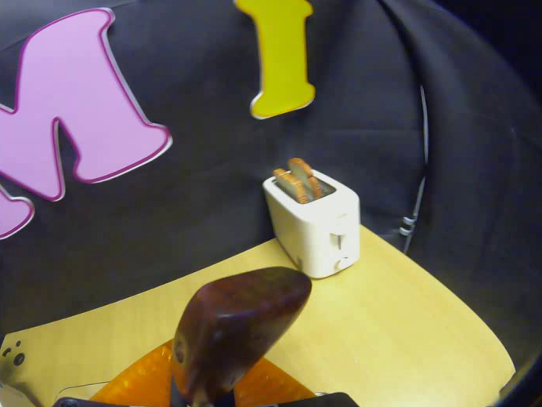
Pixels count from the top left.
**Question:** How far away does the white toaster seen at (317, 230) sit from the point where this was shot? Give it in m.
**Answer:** 0.413 meters

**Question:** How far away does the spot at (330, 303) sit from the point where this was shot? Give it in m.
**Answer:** 0.420 meters

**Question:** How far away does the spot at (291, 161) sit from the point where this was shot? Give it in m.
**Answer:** 0.528 meters

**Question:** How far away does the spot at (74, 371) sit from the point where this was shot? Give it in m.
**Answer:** 0.288 meters

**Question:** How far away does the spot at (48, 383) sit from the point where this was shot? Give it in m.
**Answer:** 0.239 meters

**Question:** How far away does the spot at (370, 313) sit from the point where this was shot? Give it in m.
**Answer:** 0.384 meters

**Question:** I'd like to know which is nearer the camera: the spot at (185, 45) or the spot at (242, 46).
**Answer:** The spot at (185, 45)

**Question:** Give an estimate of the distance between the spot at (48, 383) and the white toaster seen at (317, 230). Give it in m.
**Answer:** 0.670 meters

